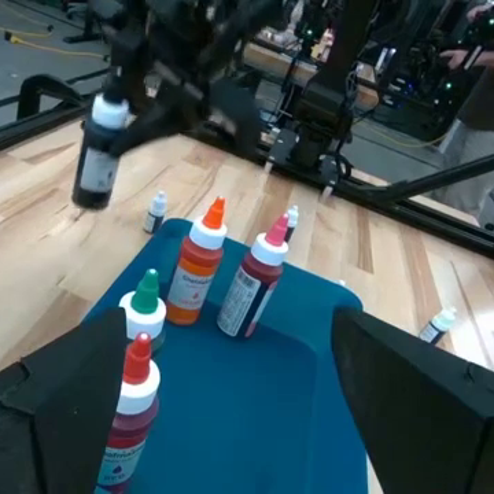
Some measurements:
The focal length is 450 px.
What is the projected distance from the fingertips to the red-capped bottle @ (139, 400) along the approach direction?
Something like 72 millimeters.
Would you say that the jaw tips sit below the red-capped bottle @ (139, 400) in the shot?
No.
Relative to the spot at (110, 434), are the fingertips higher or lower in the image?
The fingertips are higher in the image.
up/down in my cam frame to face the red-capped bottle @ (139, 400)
Should be down.
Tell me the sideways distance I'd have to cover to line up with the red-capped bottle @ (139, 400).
Around 35 millimeters left.
